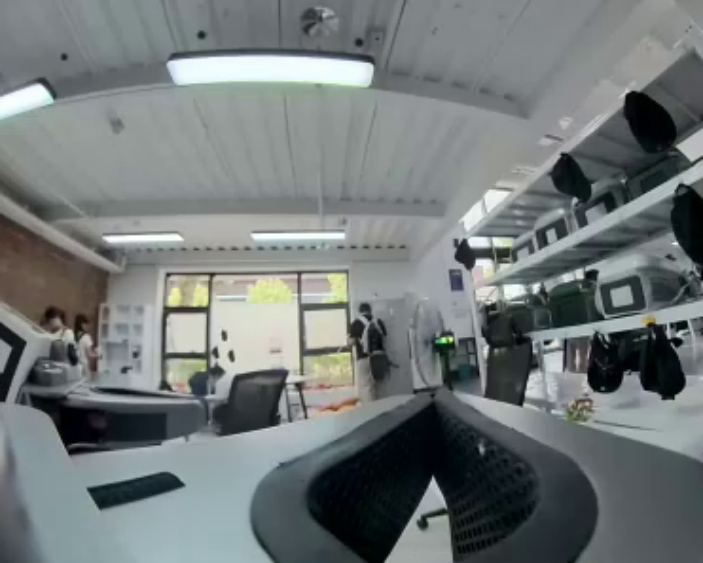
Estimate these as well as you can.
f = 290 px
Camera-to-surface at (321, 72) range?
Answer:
The camera is 1.41m from the surface at (321, 72).
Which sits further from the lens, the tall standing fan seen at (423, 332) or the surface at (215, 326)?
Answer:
The surface at (215, 326) lies farther out.
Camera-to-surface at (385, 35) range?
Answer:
It's about 1.45m away.
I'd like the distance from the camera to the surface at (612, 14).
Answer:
The camera is 0.81m from the surface at (612, 14).
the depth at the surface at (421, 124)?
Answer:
It's roughly 2.25m from the lens.
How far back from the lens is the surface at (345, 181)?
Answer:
3.17m, roughly.
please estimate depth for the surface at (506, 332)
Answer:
Around 1.39m.
